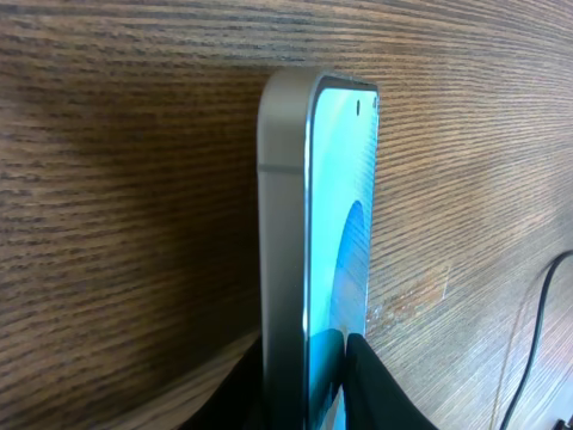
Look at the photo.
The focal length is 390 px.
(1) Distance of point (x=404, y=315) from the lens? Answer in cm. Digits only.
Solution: 16.0
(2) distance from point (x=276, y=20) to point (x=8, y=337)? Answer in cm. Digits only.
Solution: 8.5
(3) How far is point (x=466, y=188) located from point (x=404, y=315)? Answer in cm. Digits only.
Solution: 6.3
